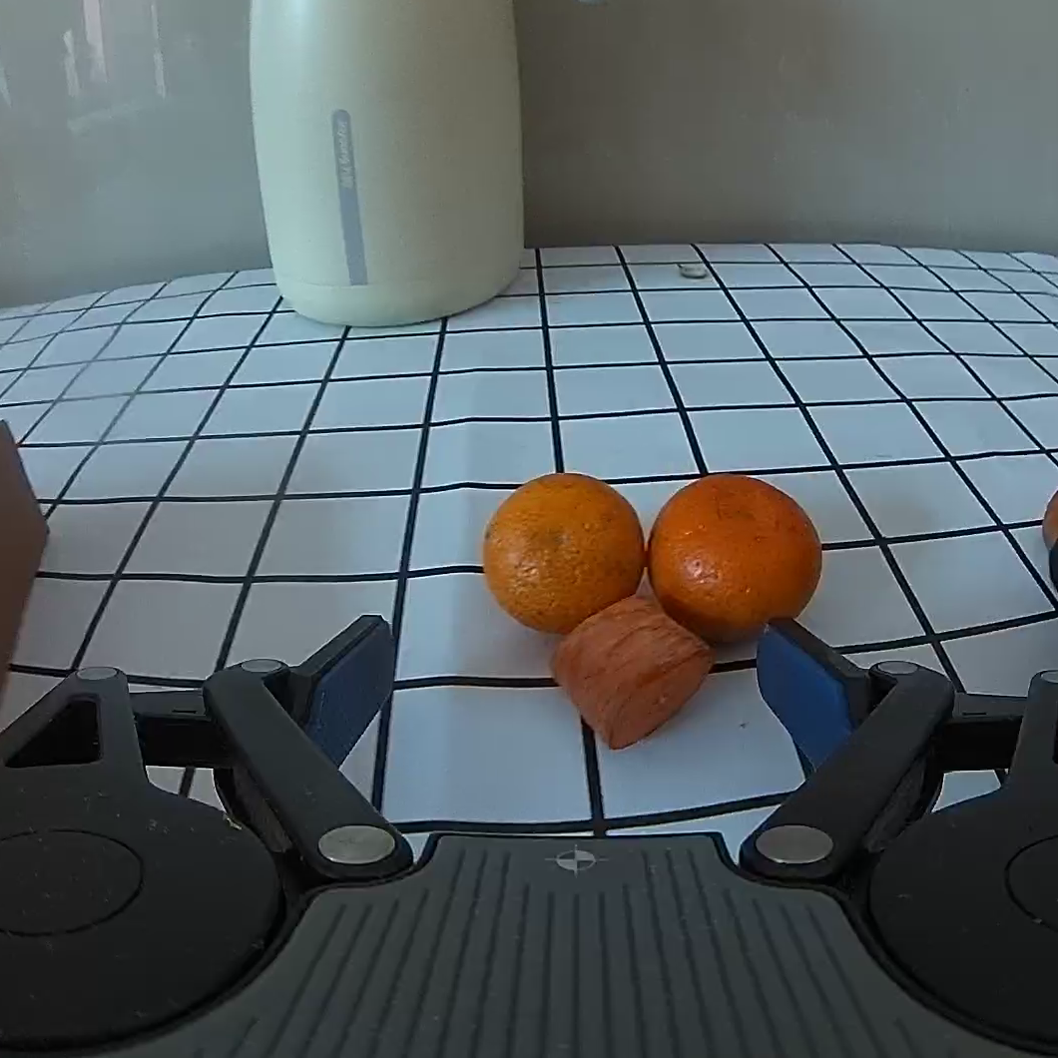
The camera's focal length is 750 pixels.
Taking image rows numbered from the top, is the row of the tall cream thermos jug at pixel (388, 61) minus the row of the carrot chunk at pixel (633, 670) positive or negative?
negative
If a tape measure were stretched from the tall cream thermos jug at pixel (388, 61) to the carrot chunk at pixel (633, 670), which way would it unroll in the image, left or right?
right
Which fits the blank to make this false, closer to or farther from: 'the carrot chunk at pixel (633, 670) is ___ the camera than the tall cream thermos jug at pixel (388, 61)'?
farther from
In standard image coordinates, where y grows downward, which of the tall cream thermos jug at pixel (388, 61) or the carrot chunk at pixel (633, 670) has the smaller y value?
the tall cream thermos jug
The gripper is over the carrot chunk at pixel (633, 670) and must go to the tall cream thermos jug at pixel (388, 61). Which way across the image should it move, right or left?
left
